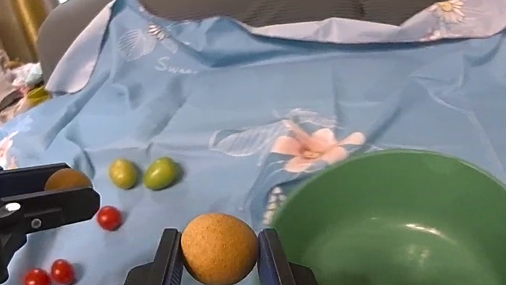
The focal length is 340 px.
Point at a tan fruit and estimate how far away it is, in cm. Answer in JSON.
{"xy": [218, 250], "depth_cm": 10.5}
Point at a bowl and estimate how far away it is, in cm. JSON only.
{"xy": [412, 182], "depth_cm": 25.0}
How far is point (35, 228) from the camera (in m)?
0.133
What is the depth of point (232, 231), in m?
0.109
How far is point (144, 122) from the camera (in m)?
0.470
